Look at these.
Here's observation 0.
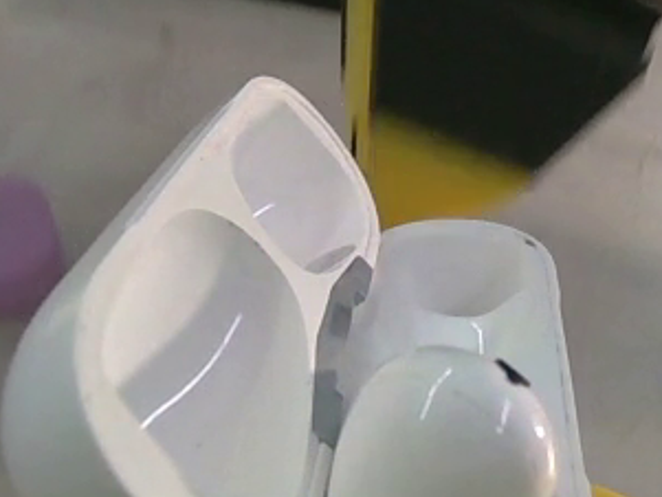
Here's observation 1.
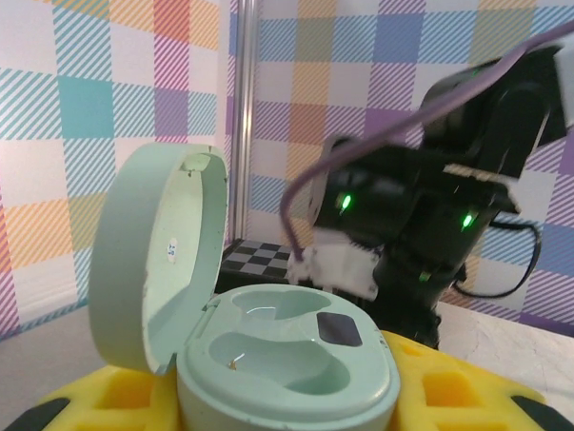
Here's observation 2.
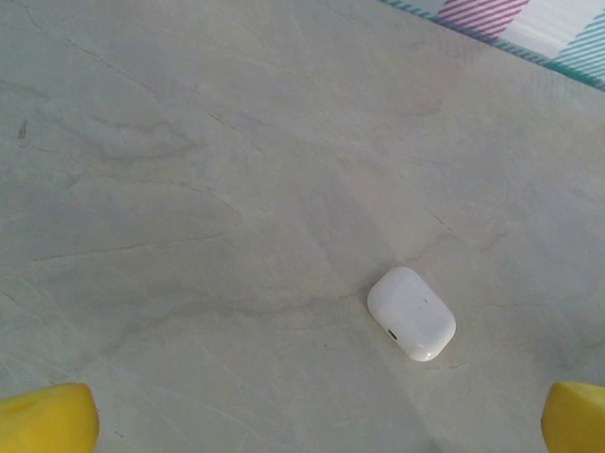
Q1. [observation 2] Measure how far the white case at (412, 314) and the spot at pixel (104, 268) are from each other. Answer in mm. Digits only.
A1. 184

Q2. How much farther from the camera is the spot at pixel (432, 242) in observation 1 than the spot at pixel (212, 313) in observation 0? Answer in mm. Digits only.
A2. 195

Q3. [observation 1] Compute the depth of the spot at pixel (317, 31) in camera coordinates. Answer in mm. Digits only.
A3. 787

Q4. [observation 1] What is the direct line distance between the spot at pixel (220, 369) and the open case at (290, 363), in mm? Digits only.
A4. 14

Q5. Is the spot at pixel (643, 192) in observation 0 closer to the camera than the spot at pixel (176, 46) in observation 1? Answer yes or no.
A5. yes

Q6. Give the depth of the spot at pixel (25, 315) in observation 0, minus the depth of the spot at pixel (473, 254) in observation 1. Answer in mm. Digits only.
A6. -387

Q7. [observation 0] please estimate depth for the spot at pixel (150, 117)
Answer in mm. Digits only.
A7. 437

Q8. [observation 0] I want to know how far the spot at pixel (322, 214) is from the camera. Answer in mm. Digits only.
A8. 89

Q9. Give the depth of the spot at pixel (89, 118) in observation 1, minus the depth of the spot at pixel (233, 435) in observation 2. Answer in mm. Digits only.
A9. 343

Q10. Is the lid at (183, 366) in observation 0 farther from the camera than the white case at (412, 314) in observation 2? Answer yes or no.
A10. no

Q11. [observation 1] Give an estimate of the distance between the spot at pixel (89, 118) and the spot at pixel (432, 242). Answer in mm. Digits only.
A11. 539

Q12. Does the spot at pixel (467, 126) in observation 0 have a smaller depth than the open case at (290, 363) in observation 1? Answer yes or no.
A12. no

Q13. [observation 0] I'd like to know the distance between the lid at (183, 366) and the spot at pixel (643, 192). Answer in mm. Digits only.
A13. 400

